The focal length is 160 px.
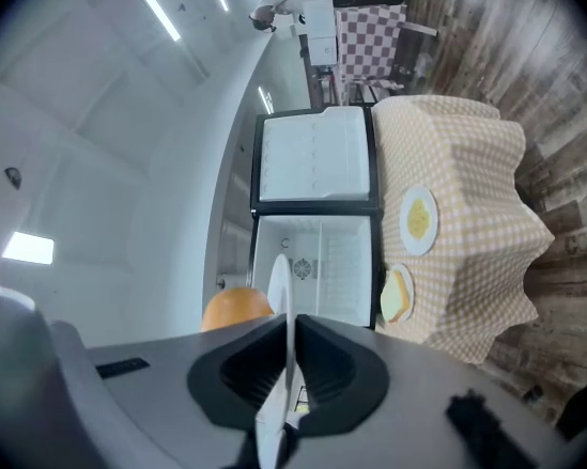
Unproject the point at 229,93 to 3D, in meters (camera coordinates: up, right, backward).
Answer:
(2.468, -1.126, -2.175)

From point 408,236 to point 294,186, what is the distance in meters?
0.38

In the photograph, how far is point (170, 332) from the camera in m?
1.47

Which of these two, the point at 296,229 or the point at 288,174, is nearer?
the point at 288,174

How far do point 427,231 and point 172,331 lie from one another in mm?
2350

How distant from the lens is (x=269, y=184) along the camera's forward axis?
0.56 meters

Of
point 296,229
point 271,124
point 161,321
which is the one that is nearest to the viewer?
point 271,124

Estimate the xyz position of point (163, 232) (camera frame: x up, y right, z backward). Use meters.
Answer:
(0.025, -1.684, -1.759)

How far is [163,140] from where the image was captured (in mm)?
2168

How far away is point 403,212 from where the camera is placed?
0.35 meters

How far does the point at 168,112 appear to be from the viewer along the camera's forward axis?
6.919 feet

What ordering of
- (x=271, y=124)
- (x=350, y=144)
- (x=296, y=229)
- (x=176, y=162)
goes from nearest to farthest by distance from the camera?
(x=350, y=144)
(x=271, y=124)
(x=296, y=229)
(x=176, y=162)

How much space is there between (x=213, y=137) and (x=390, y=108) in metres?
2.33

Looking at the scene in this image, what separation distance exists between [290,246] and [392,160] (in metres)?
0.55

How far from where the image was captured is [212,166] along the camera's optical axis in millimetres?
1784

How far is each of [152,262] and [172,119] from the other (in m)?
2.64

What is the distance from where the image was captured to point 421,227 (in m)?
0.28

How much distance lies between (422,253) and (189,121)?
11.428 ft

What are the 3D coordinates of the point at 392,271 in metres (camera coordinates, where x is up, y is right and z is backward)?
(-0.105, 0.276, -0.402)

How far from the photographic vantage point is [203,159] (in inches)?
72.85

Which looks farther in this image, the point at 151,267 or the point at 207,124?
the point at 207,124

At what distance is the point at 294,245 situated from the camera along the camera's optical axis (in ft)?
2.54

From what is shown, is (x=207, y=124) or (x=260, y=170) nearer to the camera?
(x=260, y=170)
